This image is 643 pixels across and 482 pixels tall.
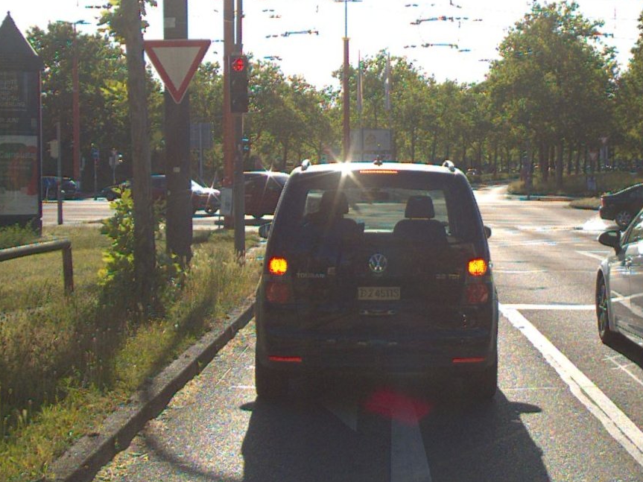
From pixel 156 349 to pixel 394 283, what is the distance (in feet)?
8.13

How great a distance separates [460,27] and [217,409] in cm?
2924

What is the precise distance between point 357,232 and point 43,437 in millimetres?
3909

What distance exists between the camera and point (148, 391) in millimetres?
8054

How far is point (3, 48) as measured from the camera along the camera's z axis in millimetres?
30190

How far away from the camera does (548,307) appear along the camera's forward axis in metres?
14.6

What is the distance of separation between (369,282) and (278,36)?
25835mm

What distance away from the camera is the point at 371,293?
7996 mm

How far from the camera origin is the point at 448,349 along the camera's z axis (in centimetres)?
792

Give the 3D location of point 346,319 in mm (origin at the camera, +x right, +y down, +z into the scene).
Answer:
(163, 498, 7979)

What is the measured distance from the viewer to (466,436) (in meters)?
7.28

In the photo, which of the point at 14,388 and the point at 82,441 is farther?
the point at 14,388

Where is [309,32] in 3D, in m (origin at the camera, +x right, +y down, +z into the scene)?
(-0.32, -5.39, 32.48)

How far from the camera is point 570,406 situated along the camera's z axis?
821 cm

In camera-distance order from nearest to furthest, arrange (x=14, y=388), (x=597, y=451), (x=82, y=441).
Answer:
(x=82, y=441), (x=597, y=451), (x=14, y=388)

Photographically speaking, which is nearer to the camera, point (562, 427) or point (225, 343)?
point (562, 427)

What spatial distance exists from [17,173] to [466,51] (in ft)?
49.8

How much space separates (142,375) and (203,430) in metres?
1.11

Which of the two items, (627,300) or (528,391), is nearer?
(528,391)

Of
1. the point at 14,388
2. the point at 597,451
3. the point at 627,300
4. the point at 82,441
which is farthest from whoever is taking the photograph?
the point at 627,300

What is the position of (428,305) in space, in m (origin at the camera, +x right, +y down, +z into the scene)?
(0.71, 0.41, 8.04)

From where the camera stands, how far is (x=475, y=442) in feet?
23.9

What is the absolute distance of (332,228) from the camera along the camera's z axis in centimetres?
967
